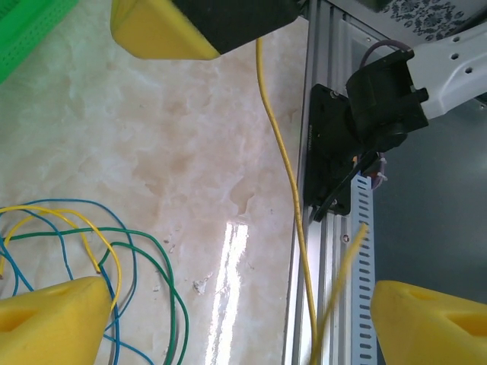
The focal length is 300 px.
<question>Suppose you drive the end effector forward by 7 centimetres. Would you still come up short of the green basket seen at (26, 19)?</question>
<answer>Yes</answer>
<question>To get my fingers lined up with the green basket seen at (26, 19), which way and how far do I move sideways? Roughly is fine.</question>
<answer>About 15 centimetres left.</answer>
